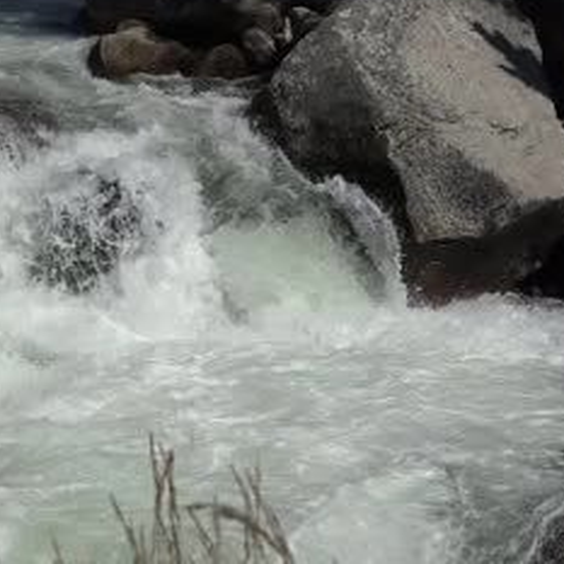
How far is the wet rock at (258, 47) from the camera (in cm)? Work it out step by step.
Edge pixels: (260, 27), (260, 68)
Actual size ~ 23.8 cm
Apparent size = 68 - 27 = 41 px
Focal length ~ 1430 px
Distance from the camera = focal length * actual size / apparent size = 1430 * 23.8 / 41 = 830.1 cm
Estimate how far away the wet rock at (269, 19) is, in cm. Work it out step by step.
Edge pixels: (269, 2), (269, 34)
Actual size ~ 19.0 cm
Apparent size = 34 - 2 = 32 px
Distance from the camera = focal length * actual size / apparent size = 1430 * 19.0 / 32 = 849.1 cm
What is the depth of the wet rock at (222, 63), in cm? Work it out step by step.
Edge pixels: (193, 70), (251, 70)
Actual size ~ 32.9 cm
Apparent size = 251 - 193 = 58 px
Distance from the camera = focal length * actual size / apparent size = 1430 * 32.9 / 58 = 811.2 cm
